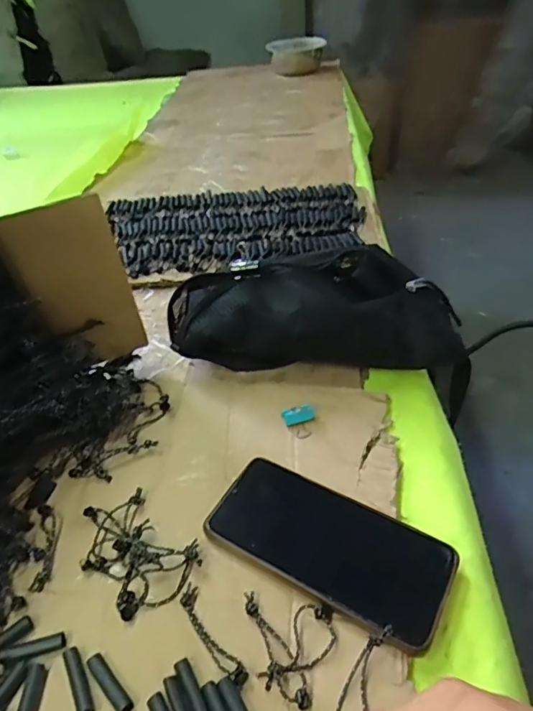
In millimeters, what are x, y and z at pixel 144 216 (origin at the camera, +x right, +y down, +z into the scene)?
(-187, -212, 757)

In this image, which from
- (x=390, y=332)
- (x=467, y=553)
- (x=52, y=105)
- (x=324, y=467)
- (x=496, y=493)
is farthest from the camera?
(x=52, y=105)

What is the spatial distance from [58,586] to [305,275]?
1.017 feet

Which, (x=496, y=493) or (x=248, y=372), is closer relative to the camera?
(x=248, y=372)

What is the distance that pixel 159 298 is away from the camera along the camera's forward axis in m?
0.612

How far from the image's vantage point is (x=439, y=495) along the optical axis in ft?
1.271

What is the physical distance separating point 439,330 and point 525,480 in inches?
41.93

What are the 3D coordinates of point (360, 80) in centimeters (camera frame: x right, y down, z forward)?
(44.3, -130.1, 234.5)

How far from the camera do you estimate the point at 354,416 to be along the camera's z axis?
436mm

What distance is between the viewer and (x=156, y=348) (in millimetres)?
540

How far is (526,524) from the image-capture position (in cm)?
121.9

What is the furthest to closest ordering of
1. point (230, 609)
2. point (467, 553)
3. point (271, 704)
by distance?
point (467, 553), point (230, 609), point (271, 704)

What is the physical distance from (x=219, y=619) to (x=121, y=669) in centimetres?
6.2

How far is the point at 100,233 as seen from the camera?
42.2 centimetres

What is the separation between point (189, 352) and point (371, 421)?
0.178m

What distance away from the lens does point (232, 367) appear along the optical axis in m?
0.493

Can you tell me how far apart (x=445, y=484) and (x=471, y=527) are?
0.126 feet

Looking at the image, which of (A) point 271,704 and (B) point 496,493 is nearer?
(A) point 271,704

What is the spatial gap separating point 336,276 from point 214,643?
30.7 centimetres

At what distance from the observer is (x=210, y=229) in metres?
0.713

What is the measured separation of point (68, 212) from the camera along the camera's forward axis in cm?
40.2

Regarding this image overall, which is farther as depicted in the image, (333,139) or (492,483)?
(492,483)

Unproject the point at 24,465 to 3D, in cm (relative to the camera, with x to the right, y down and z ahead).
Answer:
(-19.1, 8.7, 39.2)
